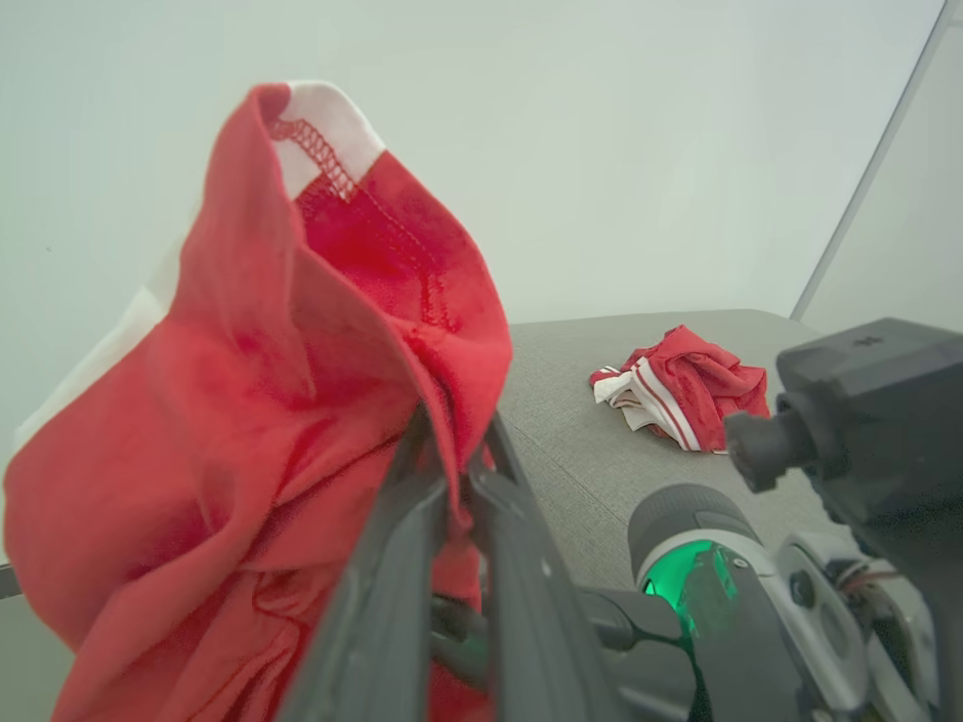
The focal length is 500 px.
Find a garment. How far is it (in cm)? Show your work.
Location: (682, 382)
Edge pixels: (659, 434), (708, 343)
Size in the image = sqrt((708 - 659)**2 + (434 - 343)**2) = 103 px
Physical size ~ 10.1 cm
Depth = focal length * physical size / size in the image = 500 * 10.1 / 103 = 49.0 cm
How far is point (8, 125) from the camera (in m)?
0.394
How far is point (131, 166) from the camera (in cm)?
45.9
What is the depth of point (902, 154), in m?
1.023
